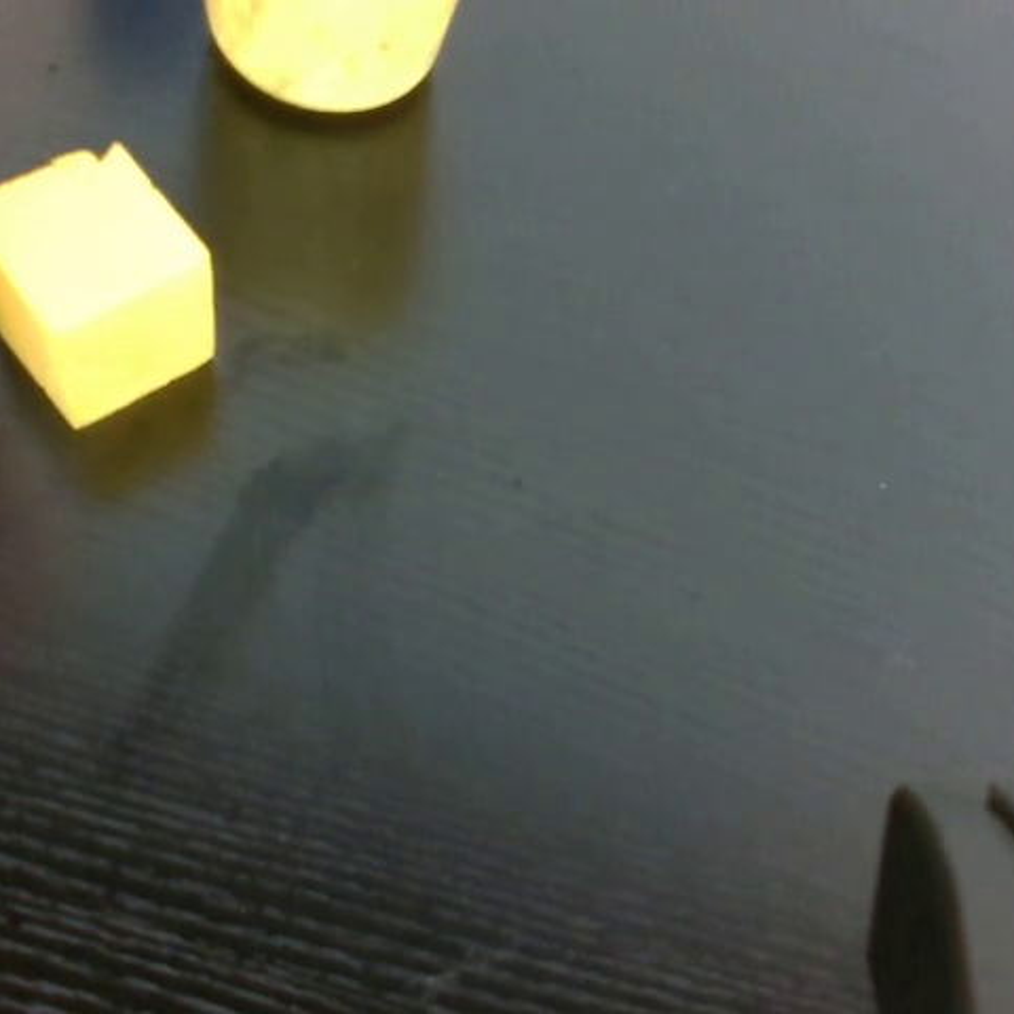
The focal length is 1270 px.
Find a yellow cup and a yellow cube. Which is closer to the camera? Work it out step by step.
Yellow cup: pixel (317, 53), depth ≈ 32.4 cm
Yellow cube: pixel (94, 275), depth ≈ 26.2 cm
Comparison: 26.2 < 32.4
Closer: yellow cube
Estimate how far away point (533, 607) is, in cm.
28.6
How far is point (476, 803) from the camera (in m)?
0.263
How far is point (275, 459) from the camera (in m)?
0.291
